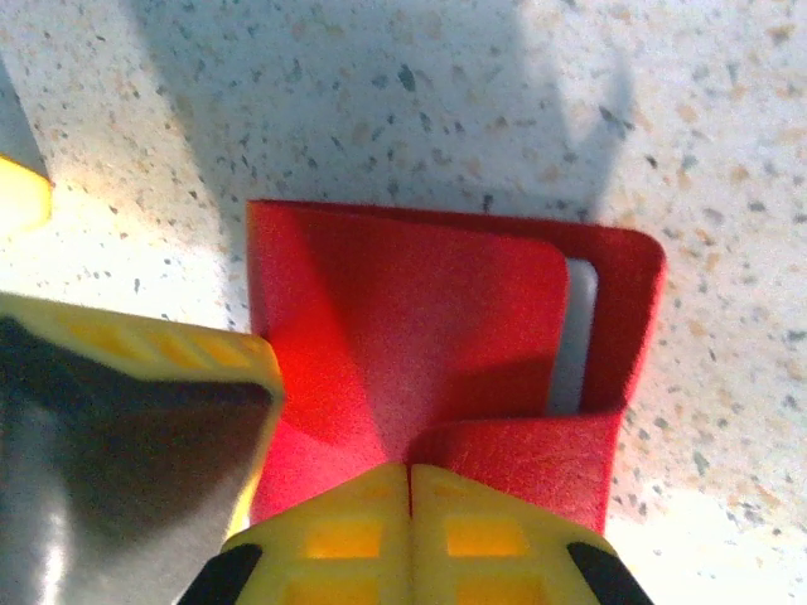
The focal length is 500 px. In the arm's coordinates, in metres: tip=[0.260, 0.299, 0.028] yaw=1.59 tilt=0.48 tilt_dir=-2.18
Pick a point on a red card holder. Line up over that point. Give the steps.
Red card holder: pixel (416, 340)
Spot straight below the gripper: (428, 470)
Offset right in the picture ≈ -0.003 m
Offset up in the picture ≈ 0.026 m
Picture right, in the arm's axes = (cos(yaw), sin(yaw)) = (cos(1.59), sin(1.59)) = (-0.019, 1.000)
Picture up, in the arm's axes = (-sin(yaw), cos(yaw)) = (-1.000, -0.019)
Move = offset right × picture right + offset up × picture up = -0.003 × (-0.019, 1.000) + 0.026 × (-1.000, -0.019) = (-0.026, -0.003) m
Goal = tip + move = (0.260, 0.299) + (-0.026, -0.003) = (0.234, 0.296) m
Distance to move = √((-0.026)² + (-0.003)²) = 0.026 m
Lined up before moving (within 0.02 m)? 0.026 ≥ 0.02, so no
